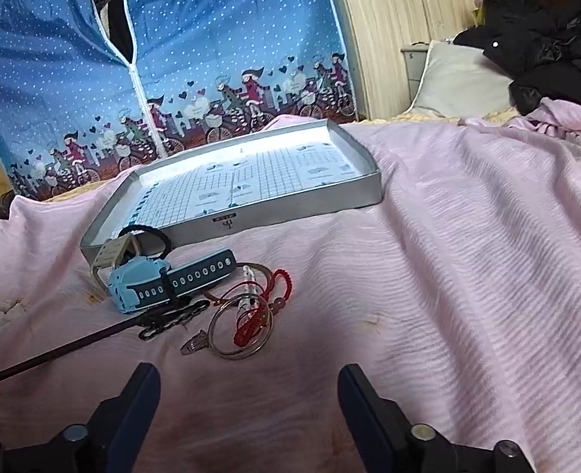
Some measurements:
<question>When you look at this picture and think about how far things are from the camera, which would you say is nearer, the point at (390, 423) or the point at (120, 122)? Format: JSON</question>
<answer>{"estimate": "point at (390, 423)"}</answer>
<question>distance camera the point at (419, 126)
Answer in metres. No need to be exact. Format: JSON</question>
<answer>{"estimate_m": 0.49}</answer>
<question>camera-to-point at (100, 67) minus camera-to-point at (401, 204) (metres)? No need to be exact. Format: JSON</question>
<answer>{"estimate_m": 0.66}</answer>
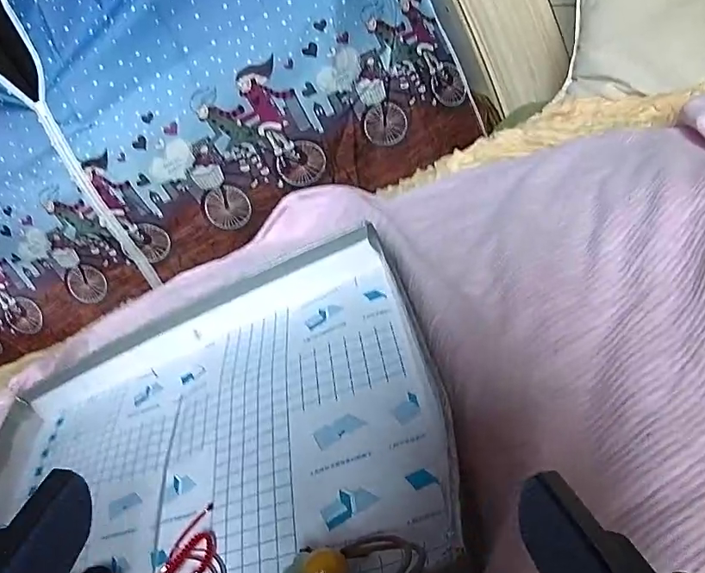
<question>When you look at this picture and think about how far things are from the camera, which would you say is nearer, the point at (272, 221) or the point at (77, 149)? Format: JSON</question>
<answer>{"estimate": "point at (272, 221)"}</answer>
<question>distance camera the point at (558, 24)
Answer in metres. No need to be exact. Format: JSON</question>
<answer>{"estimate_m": 1.01}</answer>
